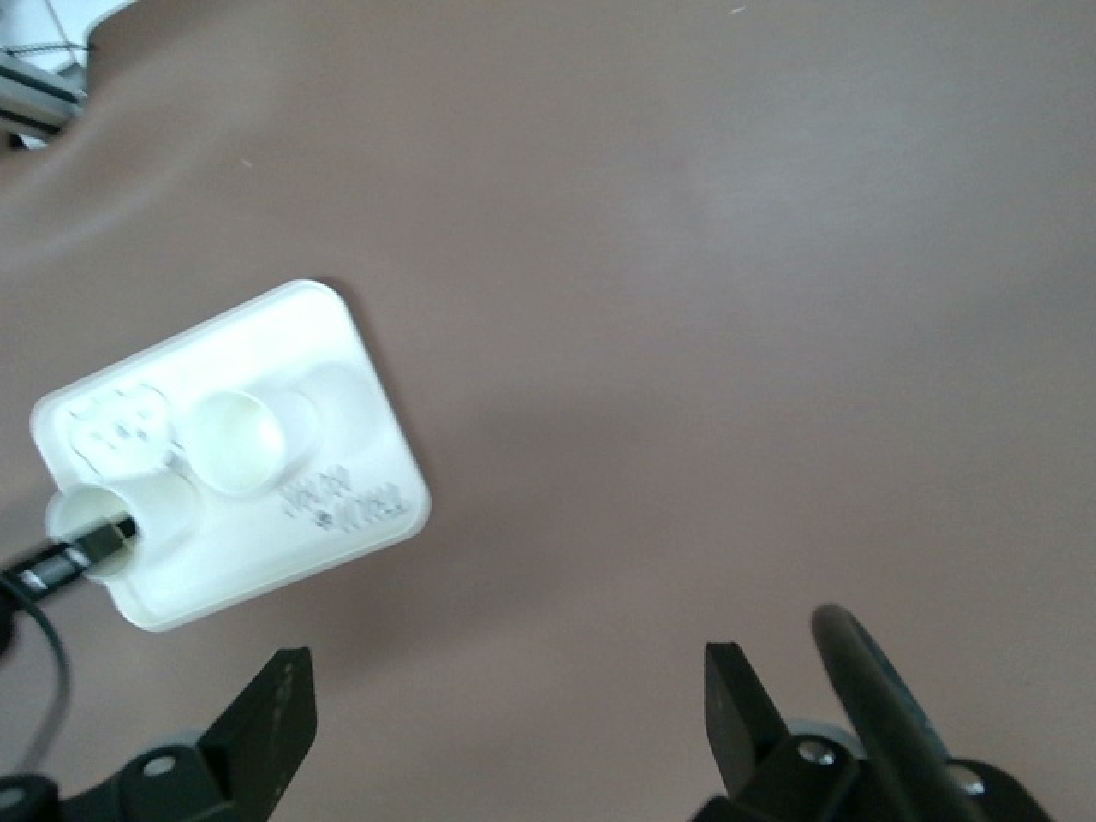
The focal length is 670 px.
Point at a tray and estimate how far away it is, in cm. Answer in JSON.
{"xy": [326, 514], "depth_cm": 55.2}
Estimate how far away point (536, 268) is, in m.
0.502
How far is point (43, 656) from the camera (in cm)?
61.1
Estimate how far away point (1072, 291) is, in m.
0.455
